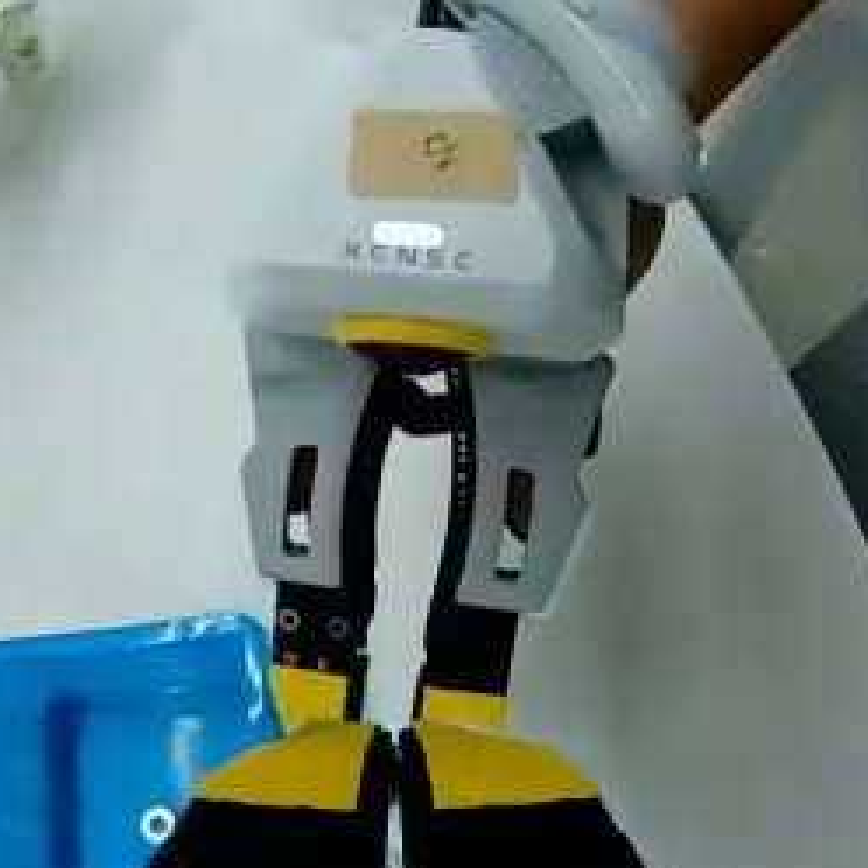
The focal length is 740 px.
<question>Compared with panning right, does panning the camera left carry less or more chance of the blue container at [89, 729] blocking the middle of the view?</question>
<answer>More.</answer>
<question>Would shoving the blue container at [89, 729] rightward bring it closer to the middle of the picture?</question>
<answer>Yes.</answer>
